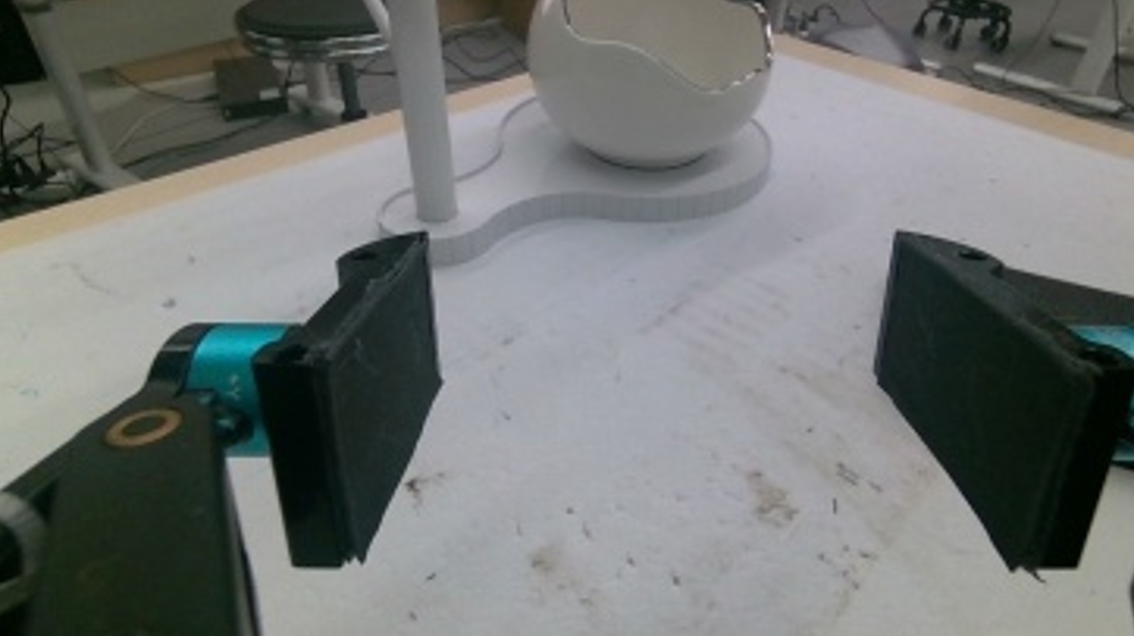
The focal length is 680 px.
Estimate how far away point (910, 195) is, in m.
0.40
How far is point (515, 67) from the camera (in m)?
2.44
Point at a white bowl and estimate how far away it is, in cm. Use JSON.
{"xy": [624, 51], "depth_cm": 32.0}
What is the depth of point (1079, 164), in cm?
44.4
